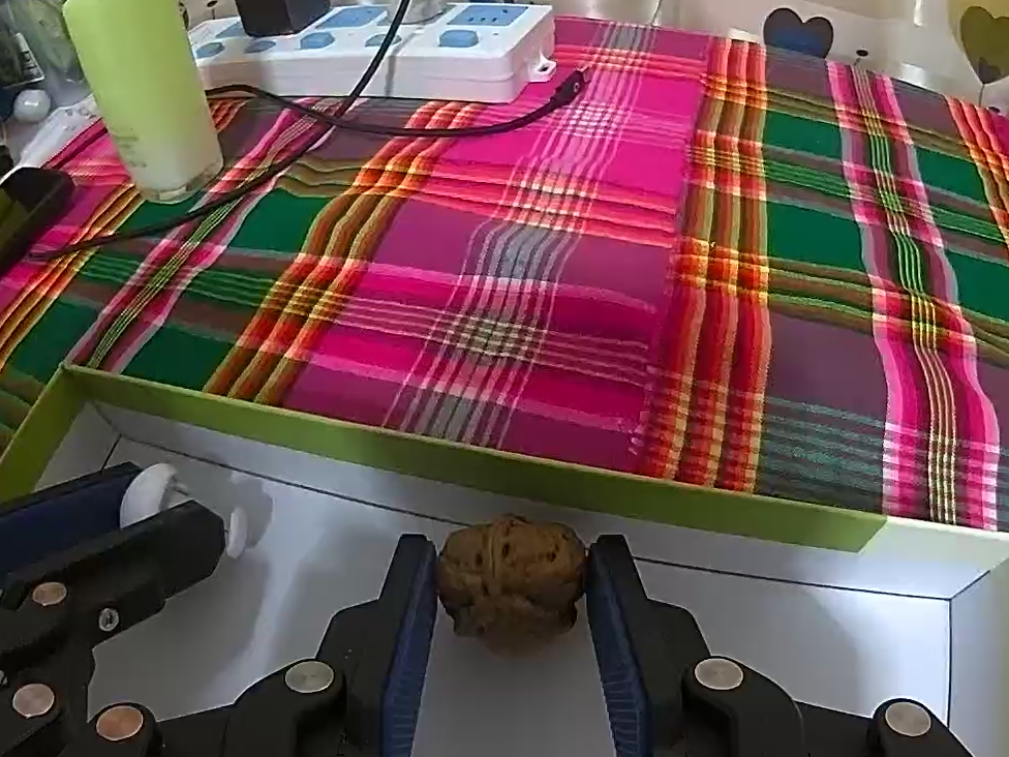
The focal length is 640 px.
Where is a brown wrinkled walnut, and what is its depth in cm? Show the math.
Position in the image: (512, 576)
Opposite edges: (440, 581), (582, 588)
Size in the image = √((582 - 440)² + (588 - 581)²) = 142 px
True size ≈ 2.5 cm
Distance from the camera = focal length × true size / size in the image = 640 × 2.5 / 142 = 11.3 cm
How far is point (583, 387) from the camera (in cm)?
17.2
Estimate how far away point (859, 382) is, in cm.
16.4
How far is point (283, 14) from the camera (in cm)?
28.9
